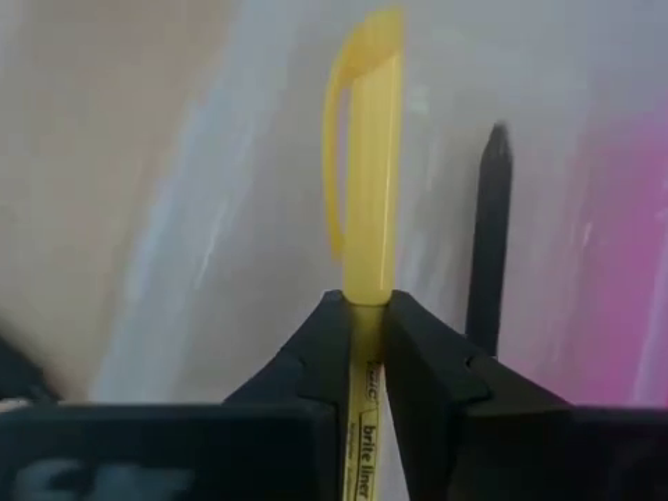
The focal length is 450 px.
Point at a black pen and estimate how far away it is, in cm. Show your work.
Pixel: (484, 238)
Endpoints: (474, 238), (507, 241)
Apparent size = √((507 - 474)² + (241 - 238)²) = 33 px
Physical size ≈ 1.1 cm
Depth = focal length × physical size / apparent size = 450 × 1.1 / 33 = 15.0 cm
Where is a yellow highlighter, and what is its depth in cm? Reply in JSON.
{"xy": [365, 181], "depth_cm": 9.7}
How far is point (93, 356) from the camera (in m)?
0.128
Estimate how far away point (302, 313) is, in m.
0.136
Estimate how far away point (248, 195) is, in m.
0.137
